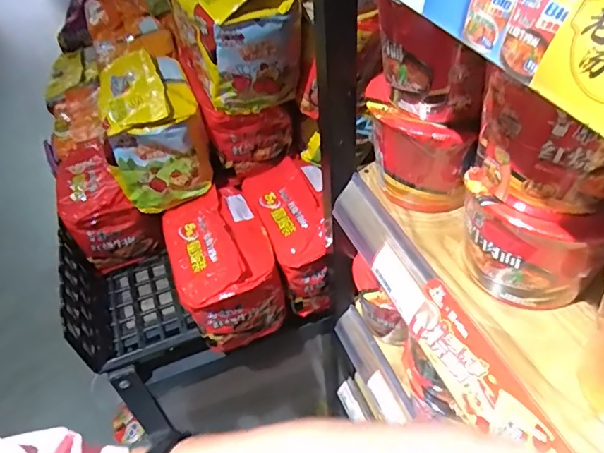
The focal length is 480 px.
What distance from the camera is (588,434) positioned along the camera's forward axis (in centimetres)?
32.9

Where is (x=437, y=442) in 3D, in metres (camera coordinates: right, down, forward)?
(0.069, 0.110, 0.245)

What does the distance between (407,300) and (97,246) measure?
52.7 centimetres

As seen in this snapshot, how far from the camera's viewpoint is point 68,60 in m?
0.94

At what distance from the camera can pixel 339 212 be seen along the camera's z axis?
541 mm

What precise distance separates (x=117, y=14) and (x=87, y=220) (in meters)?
0.35

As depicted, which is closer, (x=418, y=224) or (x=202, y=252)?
(x=418, y=224)

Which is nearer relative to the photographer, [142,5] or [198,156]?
[198,156]

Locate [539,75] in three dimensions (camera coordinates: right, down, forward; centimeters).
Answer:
(10.0, -6.4, 20.4)

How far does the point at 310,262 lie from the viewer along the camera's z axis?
0.66m

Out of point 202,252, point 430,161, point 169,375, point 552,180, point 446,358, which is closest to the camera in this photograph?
point 552,180

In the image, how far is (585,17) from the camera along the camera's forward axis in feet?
0.61

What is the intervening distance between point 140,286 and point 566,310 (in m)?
0.62

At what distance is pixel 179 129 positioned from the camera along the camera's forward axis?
2.073 ft

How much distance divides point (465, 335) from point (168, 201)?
0.47 m

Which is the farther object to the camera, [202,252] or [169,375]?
[169,375]

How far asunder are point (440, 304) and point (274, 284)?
278 mm

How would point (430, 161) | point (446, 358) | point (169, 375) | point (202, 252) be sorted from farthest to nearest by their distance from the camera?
point (169, 375)
point (202, 252)
point (430, 161)
point (446, 358)

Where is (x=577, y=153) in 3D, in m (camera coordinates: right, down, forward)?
(0.160, -0.042, 0.282)

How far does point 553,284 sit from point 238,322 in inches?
16.60

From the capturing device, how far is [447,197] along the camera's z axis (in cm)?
47.3

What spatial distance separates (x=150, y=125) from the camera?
0.62m

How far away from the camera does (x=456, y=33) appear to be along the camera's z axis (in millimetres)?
244
